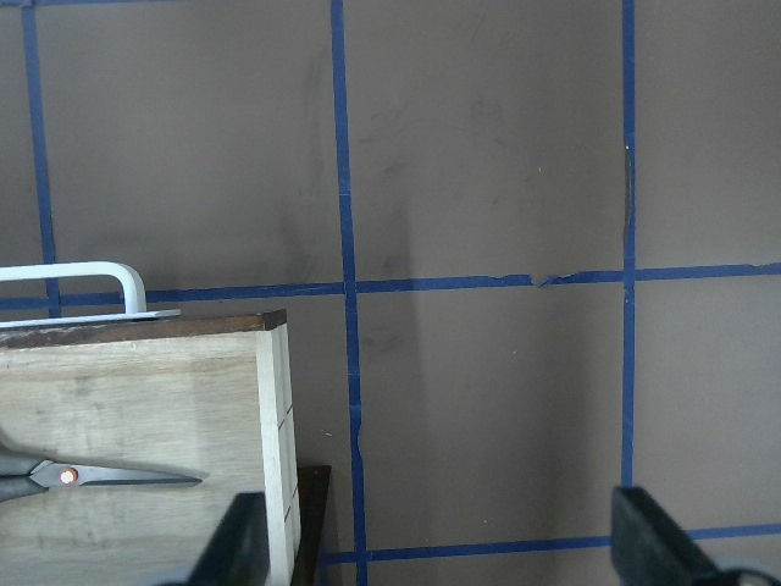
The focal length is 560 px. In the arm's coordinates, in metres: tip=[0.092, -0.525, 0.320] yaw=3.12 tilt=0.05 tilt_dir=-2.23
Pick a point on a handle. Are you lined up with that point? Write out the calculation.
Handle: pixel (134, 293)
Going straight down, the gripper lands at: (396, 342)
Error right in the image ≈ -0.154 m
Error up in the image ≈ 0.053 m
Image right, in the arm's axes = (cos(yaw), sin(yaw)) = (cos(3.12), sin(3.12)) = (-1.000, 0.022)
Image up, in the arm's axes = (-sin(yaw), cos(yaw)) = (-0.022, -1.000)
Move = error right × image right + error up × image up = -0.154 × (-1.000, 0.022) + 0.053 × (-0.022, -1.000) = (0.153, -0.056) m
New position = tip + move = (0.092, -0.525) + (0.153, -0.056) = (0.245, -0.581) m
Distance to move = √(0.153² + (-0.056)²) = 0.163 m
Lined up (within 0.02 m)? 0.163 ≥ 0.02, so no
